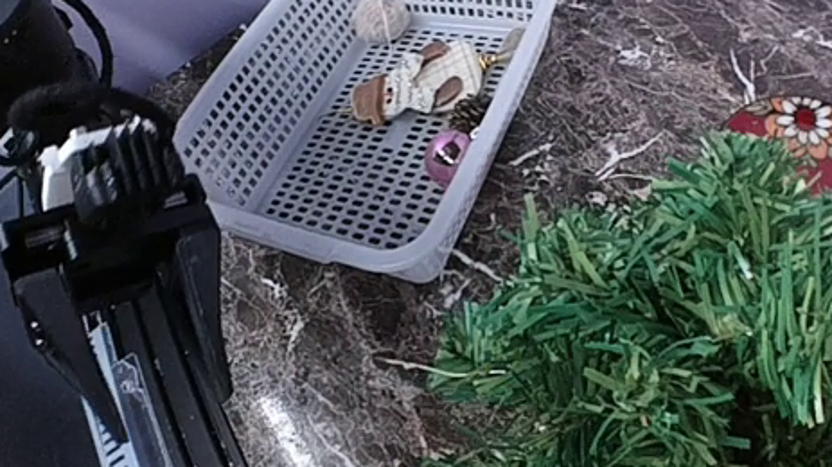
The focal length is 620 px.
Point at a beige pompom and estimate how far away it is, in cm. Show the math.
Position in the image: (381, 18)
Opposite edges: (353, 19), (410, 19)
Size in pixels = 410 - 353 = 57 px
Actual size ≈ 5.8 cm
Depth = focal length · actual size / size in pixels = 620 · 5.8 / 57 = 63.1 cm
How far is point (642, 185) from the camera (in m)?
0.45
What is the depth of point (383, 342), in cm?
44.1
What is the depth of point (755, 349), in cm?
14.2
